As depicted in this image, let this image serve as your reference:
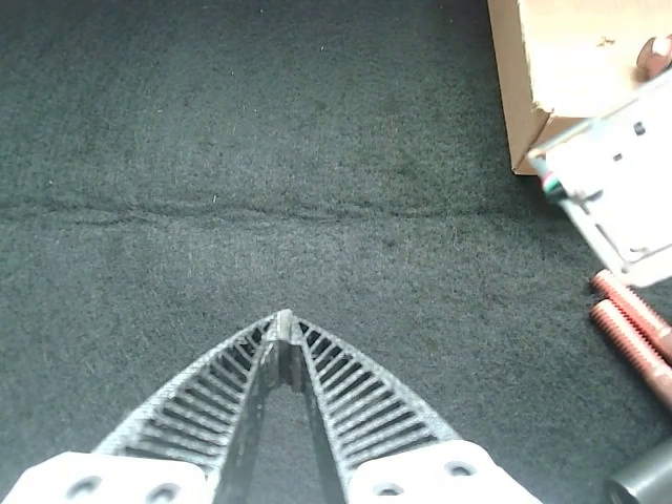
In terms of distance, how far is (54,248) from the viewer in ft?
0.562

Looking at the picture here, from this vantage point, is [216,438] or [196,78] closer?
[216,438]

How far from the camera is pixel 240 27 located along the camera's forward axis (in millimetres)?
220

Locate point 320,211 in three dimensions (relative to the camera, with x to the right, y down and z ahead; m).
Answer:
(-0.002, -0.013, 0.181)

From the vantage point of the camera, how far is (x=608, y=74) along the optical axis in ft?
0.715

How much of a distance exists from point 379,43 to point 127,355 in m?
0.169

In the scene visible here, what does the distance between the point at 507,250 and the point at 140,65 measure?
171mm

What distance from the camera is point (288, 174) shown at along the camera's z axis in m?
0.187

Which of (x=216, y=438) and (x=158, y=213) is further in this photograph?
(x=158, y=213)

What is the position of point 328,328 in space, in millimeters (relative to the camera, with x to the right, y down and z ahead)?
(1, 28, 161)

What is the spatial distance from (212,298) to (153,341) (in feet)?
0.076

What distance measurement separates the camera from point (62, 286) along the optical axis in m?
0.165

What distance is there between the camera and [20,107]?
0.648ft

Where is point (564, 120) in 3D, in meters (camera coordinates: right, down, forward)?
(0.079, -0.041, 0.158)

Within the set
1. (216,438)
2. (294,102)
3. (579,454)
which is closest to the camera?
(216,438)

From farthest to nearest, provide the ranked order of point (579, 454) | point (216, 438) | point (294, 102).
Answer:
point (294, 102) → point (579, 454) → point (216, 438)

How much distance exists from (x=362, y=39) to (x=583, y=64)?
4.01 inches

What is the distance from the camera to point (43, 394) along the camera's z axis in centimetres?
15.0

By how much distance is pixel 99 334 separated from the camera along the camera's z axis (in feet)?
0.520

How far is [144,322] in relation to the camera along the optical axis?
16.0 cm

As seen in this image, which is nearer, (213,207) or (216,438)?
(216,438)

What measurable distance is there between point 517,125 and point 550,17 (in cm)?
8.7

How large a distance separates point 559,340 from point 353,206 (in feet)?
0.280
